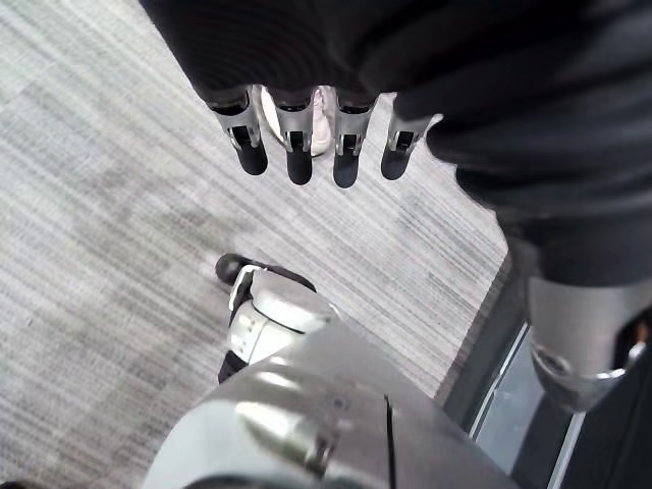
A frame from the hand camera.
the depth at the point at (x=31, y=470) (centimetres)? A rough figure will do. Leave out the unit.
43

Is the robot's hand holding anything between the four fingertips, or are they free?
They are free

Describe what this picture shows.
A robot's black and silver fingers hang over a streaky grey floor, with smooth silver and white robot parts below them.

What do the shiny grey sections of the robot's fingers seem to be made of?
Metal or metallic plastic

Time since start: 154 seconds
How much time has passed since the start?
154 seconds

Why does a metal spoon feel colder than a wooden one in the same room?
Metal conducts heat away from your hand faster than wood does.

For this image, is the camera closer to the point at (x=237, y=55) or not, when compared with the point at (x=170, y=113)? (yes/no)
yes

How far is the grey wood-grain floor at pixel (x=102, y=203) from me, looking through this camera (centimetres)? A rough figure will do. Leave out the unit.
50

